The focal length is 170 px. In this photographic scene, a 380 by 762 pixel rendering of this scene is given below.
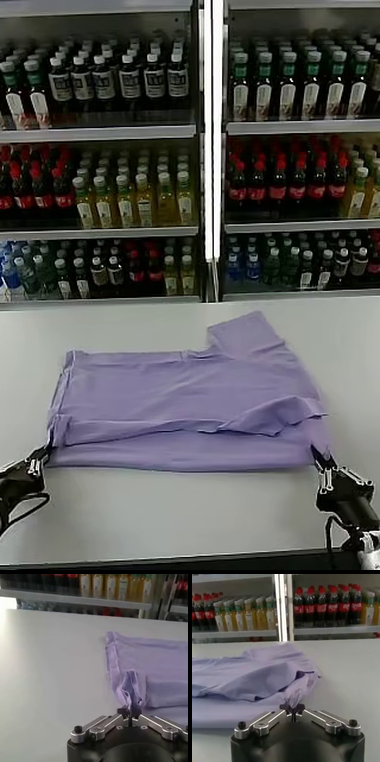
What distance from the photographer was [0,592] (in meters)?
0.91

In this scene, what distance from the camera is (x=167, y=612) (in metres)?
0.90

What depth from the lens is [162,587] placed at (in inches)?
34.46

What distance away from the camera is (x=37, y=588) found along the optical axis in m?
0.95

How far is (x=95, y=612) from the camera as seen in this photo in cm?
109.9

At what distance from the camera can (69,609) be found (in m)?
1.12

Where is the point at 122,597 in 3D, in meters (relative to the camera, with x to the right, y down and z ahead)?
(0.167, -0.414, 0.970)

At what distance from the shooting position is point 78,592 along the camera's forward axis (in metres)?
0.95

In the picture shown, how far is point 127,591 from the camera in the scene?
3.144 ft

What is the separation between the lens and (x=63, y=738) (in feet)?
0.65
